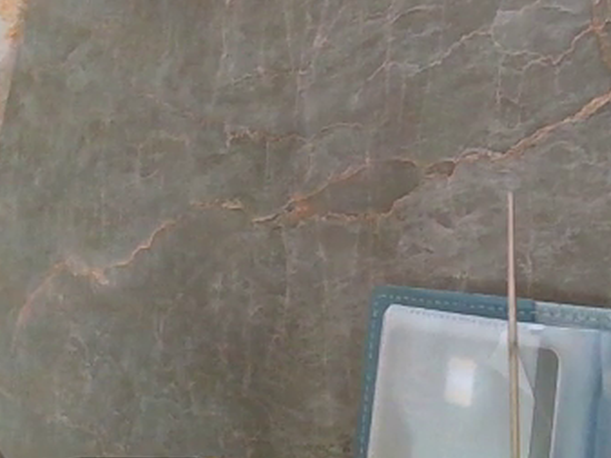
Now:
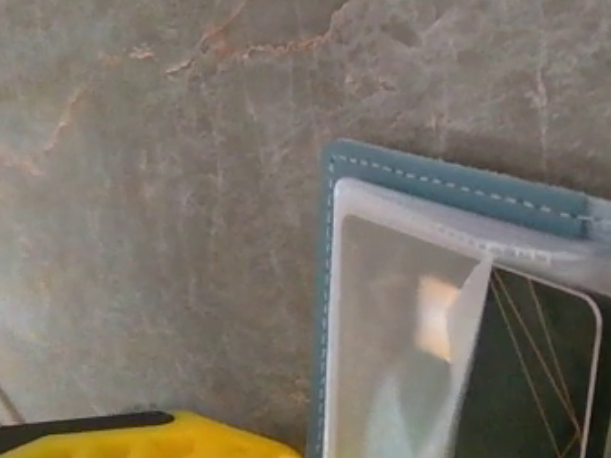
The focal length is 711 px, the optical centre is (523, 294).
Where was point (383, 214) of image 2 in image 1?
[423, 329]
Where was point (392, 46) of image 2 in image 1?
[435, 226]
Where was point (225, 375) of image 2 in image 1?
[266, 447]
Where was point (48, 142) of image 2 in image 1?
[123, 259]
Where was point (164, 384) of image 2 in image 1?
[203, 457]
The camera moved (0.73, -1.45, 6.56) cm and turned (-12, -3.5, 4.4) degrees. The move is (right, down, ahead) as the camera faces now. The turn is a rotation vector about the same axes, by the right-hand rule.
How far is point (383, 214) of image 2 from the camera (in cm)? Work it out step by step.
Match in image 1: (423, 329)
Lens distortion: small
Corrected for the turn = (423, 329) rotated by (12, 3.5, -4.4) degrees = (463, 185)
Shift in x = 463 - 383 = 80 px
Pixels from centre = 463 - 523 = -60 px
Depth = (focal length · move right - pixels from centre · move ahead) / shift = (711 · 0.73 - (-60) · 6.56) / 80 = (519.03 - (-393.6)) / 80 = 912.63 / 80 = 11.4 cm
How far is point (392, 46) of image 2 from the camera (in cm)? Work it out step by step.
Match in image 1: (435, 226)
Lens distortion: small
Corrected for the turn = (435, 226) rotated by (12, 3.5, -4.4) degrees = (465, 77)
Shift in x = 465 - 392 = 73 px
Pixels from centre = 465 - 523 = -58 px
Depth = (focal length · move right - pixels from centre · move ahead) / shift = (711 · 0.73 - (-58) · 6.56) / 73 = (519.03 - (-380.48)) / 73 = 899.51 / 73 = 12.3 cm
